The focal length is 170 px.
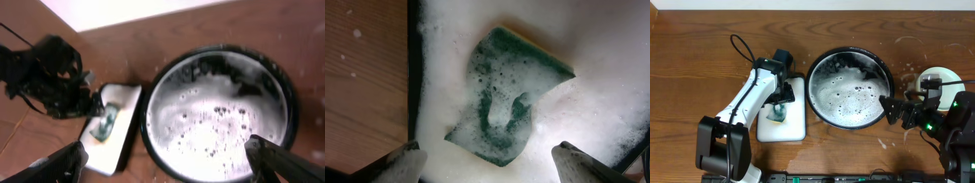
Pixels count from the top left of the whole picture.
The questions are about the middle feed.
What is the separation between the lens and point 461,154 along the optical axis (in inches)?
7.52

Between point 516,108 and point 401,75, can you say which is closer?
point 516,108

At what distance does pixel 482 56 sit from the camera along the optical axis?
129 mm

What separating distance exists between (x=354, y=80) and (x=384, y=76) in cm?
4.4

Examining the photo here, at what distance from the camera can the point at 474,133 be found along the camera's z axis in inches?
6.31

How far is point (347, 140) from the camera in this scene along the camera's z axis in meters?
0.243

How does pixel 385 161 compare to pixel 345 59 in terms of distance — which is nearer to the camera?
pixel 385 161

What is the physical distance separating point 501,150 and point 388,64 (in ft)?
0.489

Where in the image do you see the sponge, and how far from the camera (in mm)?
[508,96], 138 mm

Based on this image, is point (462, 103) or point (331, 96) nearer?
point (462, 103)

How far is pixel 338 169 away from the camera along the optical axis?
0.283 metres

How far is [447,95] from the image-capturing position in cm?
16.1

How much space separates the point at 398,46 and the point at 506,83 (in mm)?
117

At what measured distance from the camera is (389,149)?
0.236m

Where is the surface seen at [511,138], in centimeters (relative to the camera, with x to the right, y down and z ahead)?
(2.2, 4.4, 15.6)

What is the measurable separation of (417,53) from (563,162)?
0.496 feet

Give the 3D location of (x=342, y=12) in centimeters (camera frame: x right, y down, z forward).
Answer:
(-14.3, -7.8, 16.0)

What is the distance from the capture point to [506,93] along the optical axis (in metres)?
0.136
